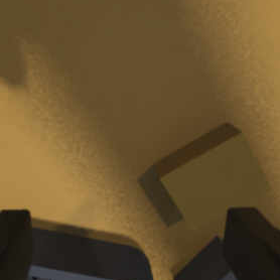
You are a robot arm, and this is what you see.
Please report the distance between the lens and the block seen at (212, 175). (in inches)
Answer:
7.6
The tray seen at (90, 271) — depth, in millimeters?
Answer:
192
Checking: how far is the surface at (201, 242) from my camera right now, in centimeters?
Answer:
23.6
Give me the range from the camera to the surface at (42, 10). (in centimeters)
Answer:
17.5
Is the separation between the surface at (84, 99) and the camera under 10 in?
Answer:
yes
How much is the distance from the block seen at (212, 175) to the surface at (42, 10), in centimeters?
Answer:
13.7
